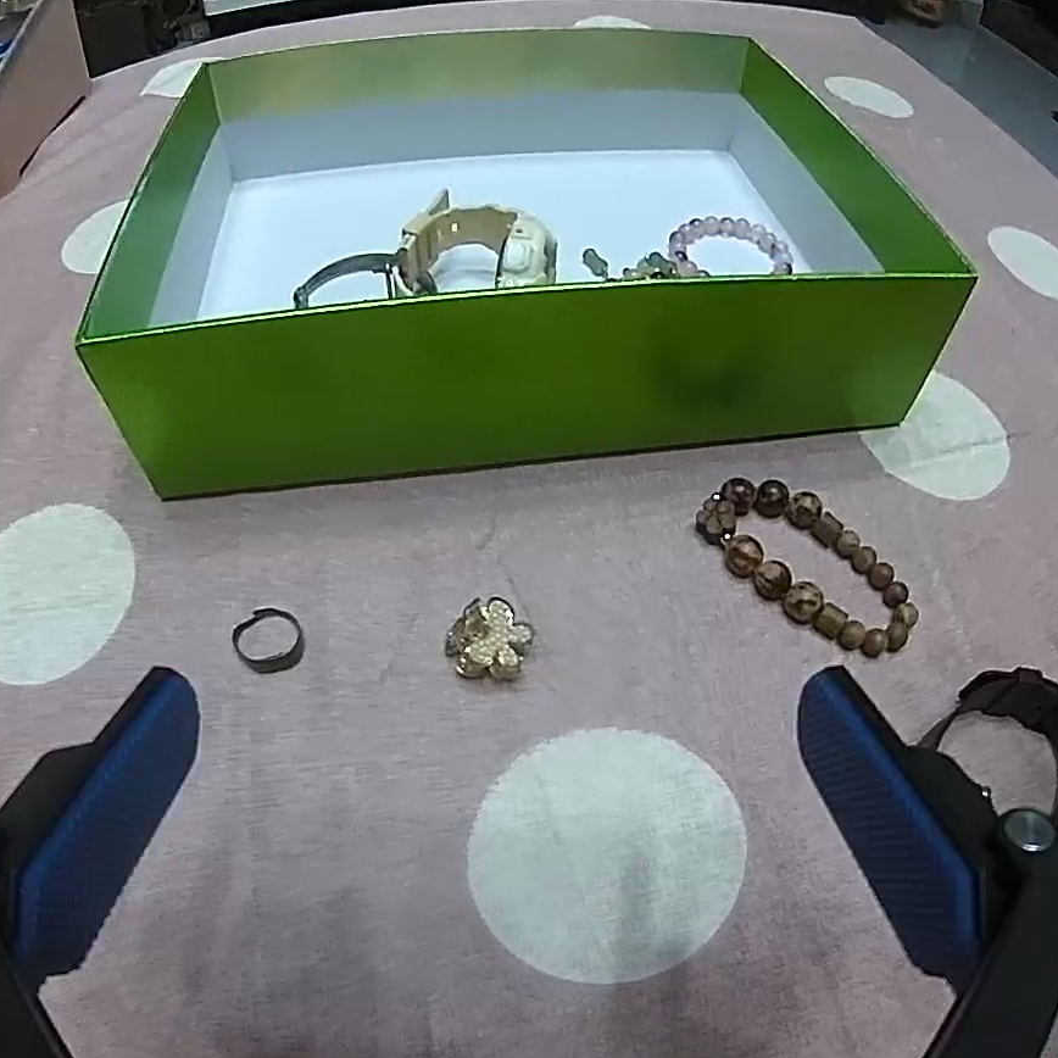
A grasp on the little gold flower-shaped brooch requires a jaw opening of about 21 millimeters.
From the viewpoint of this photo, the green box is 212 millimeters away.
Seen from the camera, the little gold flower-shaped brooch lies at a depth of 195 millimeters.
